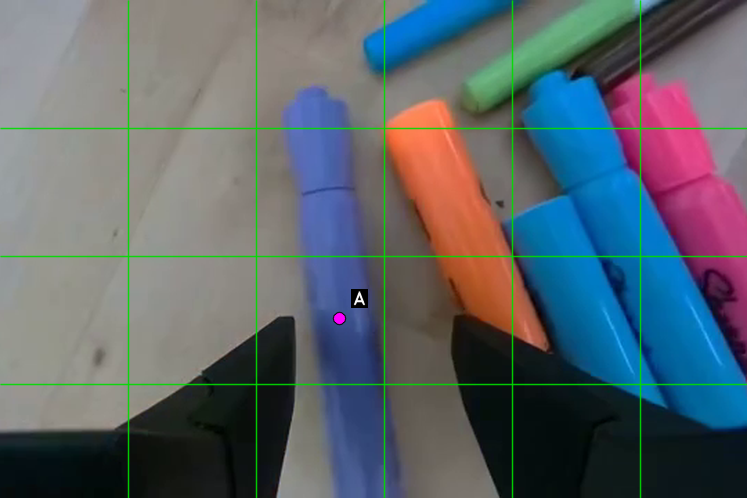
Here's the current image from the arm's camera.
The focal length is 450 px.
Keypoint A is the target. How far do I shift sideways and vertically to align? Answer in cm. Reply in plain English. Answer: Translate 0.7 centimeters to the left and 0.2 centimeters up.
